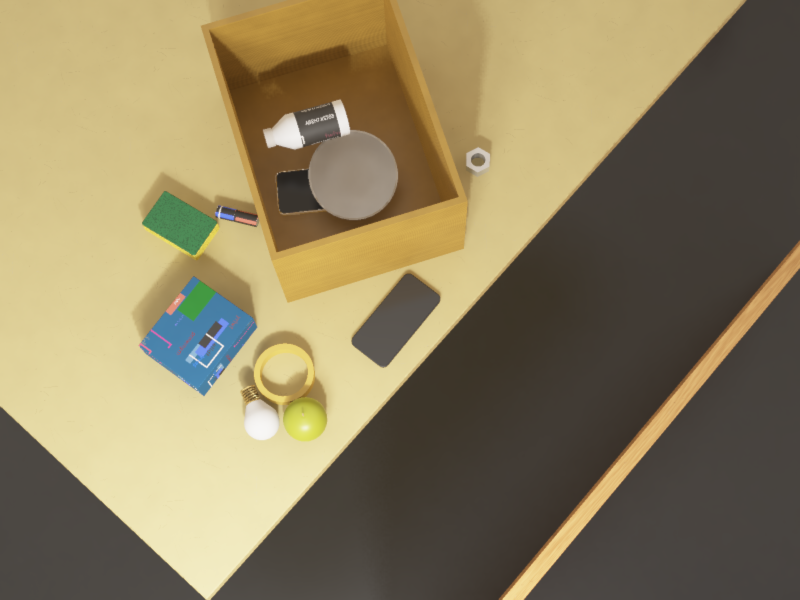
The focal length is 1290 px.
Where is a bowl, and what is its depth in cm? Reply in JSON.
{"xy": [353, 175], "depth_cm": 211.5}
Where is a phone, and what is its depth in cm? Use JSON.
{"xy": [395, 320], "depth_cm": 206.3}
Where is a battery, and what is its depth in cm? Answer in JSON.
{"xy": [237, 216], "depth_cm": 210.6}
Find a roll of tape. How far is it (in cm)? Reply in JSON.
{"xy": [271, 354], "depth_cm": 204.3}
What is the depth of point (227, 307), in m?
2.022
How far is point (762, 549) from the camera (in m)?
2.878
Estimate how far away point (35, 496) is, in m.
2.947
